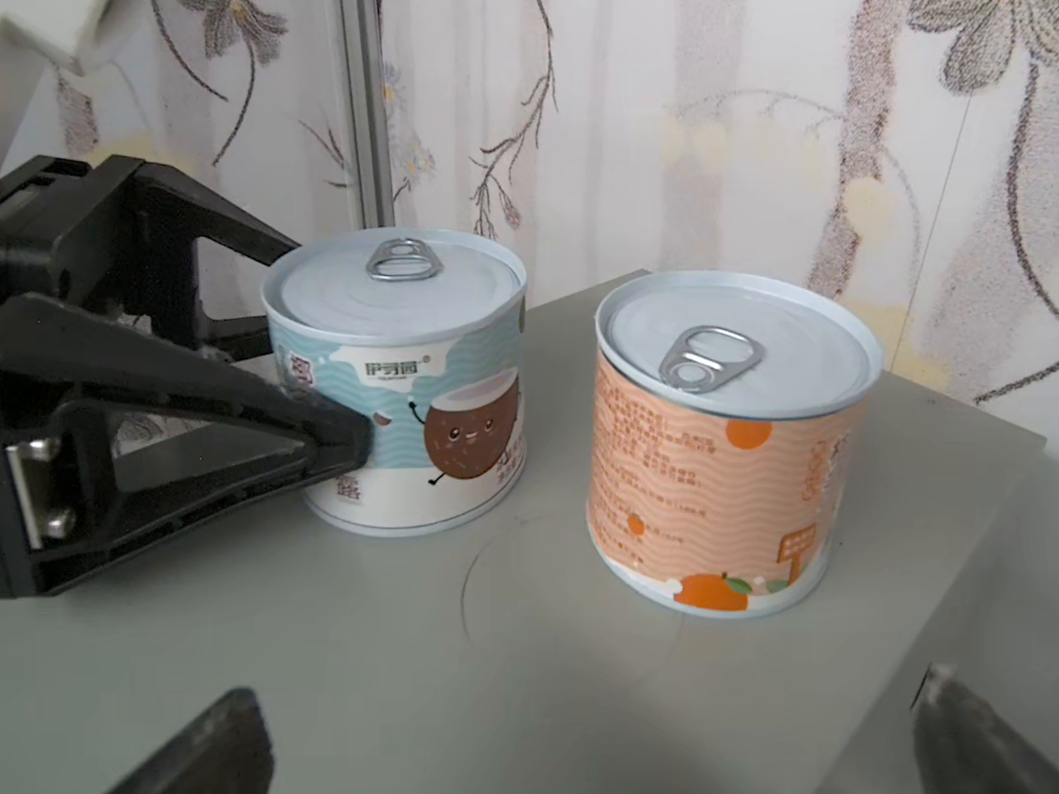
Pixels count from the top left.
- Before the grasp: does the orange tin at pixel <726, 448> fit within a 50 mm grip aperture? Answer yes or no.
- No
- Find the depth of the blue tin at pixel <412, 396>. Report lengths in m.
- 0.175 m
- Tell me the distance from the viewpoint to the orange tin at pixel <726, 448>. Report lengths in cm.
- 15.3 cm
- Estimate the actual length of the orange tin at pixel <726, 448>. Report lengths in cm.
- 9.4 cm
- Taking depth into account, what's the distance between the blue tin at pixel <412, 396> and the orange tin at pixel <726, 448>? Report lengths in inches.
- 3.2 in
